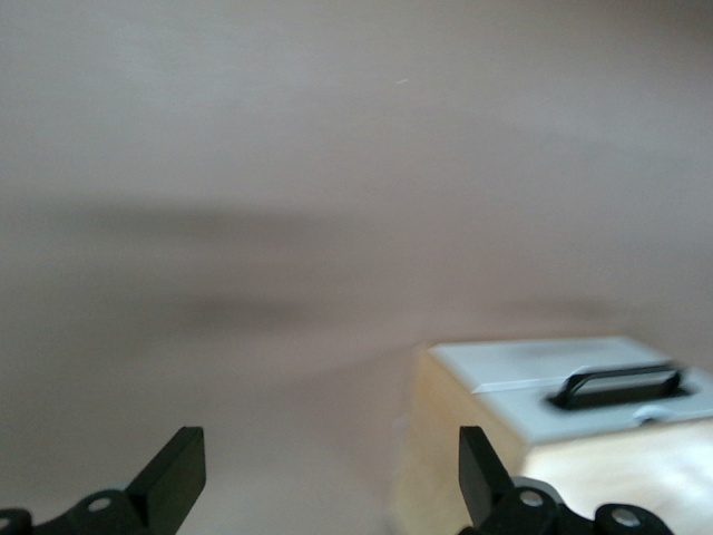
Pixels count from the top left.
Question: my fingertips and the handle at column 585, row 396: how far apart?
Answer: 35.8cm

